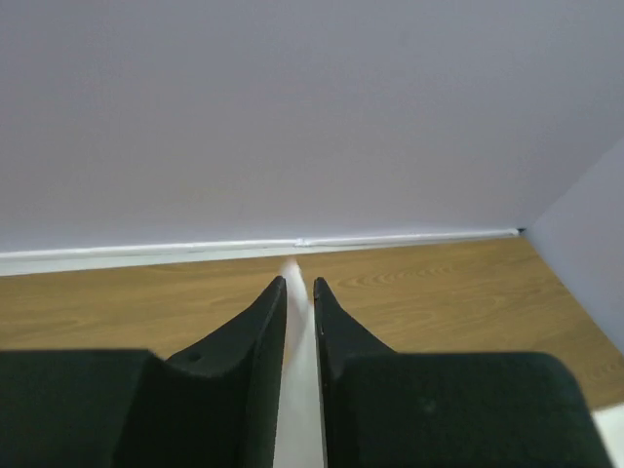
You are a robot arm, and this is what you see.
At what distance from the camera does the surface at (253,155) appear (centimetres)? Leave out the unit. 44.7
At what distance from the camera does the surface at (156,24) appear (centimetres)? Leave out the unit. 30.7
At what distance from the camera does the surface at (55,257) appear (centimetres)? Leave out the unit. 45.1
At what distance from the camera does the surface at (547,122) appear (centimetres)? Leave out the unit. 56.8
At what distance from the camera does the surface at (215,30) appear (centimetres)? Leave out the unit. 32.4
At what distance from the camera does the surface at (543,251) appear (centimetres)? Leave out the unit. 82.6
